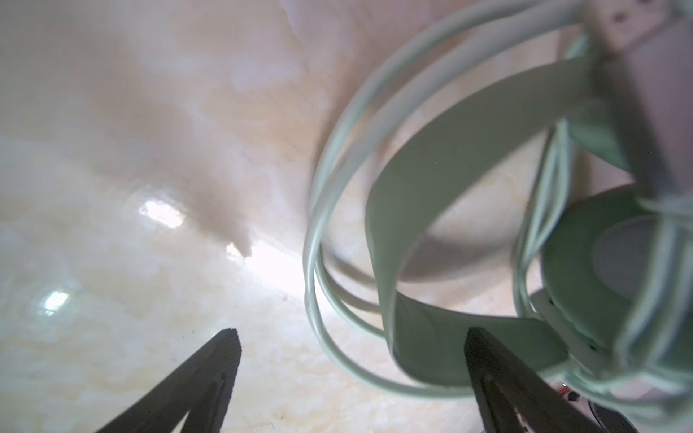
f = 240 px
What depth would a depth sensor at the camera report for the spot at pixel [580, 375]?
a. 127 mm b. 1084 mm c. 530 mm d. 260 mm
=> a.
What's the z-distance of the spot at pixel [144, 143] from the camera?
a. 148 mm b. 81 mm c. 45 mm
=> b.
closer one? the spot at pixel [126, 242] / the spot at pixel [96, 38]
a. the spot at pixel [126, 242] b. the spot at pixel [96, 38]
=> b.
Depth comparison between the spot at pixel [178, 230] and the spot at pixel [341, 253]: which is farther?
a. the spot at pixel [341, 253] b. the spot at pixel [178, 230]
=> a.
